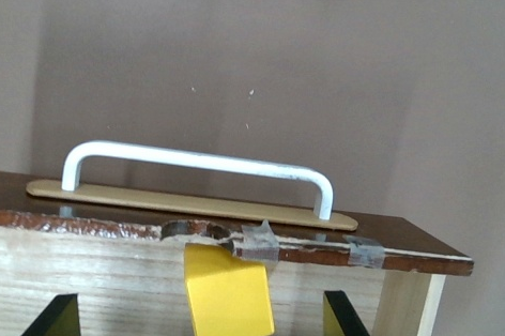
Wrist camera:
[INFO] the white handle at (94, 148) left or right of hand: left
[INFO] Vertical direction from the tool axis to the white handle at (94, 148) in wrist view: up
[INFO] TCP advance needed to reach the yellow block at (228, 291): 0.07 m
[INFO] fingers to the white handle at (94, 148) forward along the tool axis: 0.08 m
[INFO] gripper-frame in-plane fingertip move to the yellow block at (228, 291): 0.01 m right and 0.03 m down
